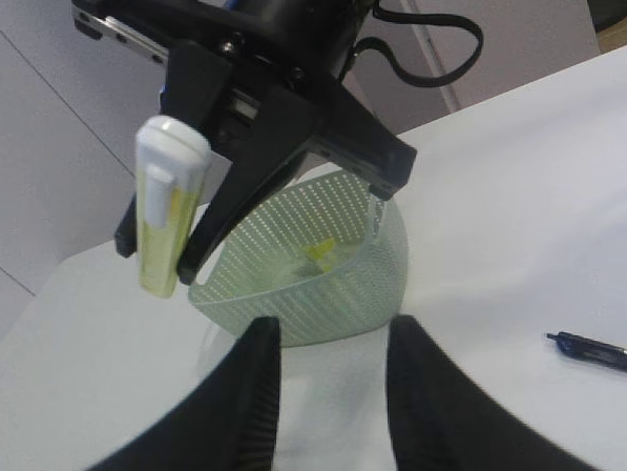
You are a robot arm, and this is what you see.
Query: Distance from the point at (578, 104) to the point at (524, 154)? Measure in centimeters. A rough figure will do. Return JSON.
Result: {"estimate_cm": 8}
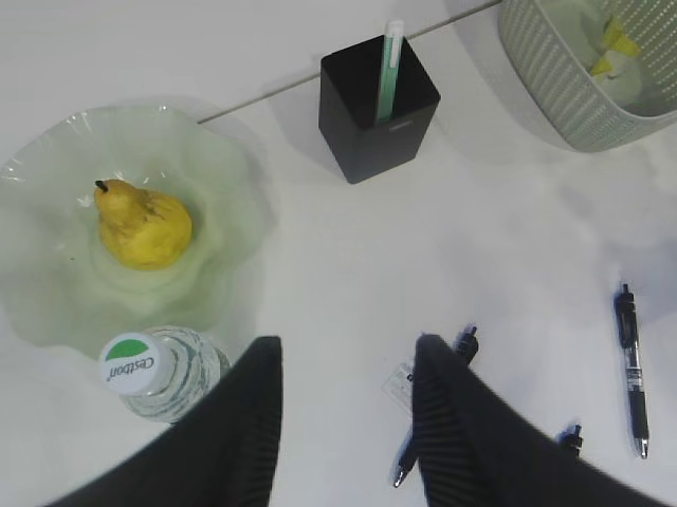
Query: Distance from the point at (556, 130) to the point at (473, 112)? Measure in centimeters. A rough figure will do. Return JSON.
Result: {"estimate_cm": 9}
